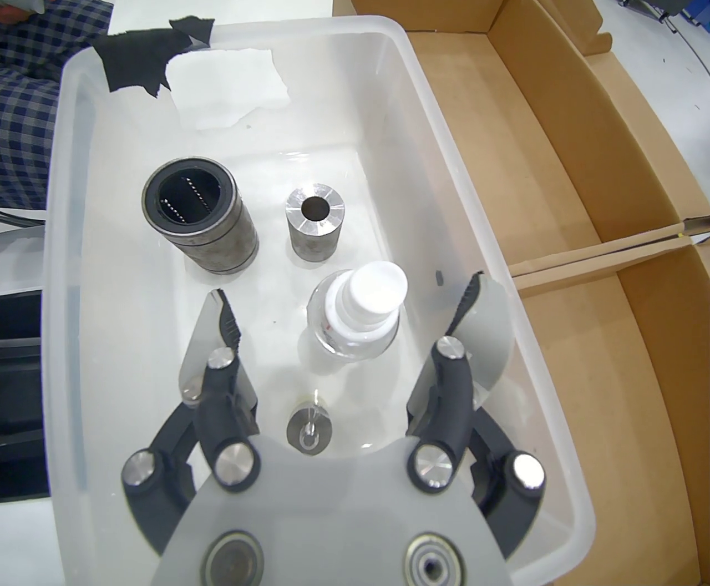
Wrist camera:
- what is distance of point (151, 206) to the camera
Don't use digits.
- fourteen centimetres
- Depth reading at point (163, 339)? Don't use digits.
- eighteen centimetres
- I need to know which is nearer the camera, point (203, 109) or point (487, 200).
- point (203, 109)
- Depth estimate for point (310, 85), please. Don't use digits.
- eighteen centimetres
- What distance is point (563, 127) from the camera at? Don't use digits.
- twenty-five centimetres
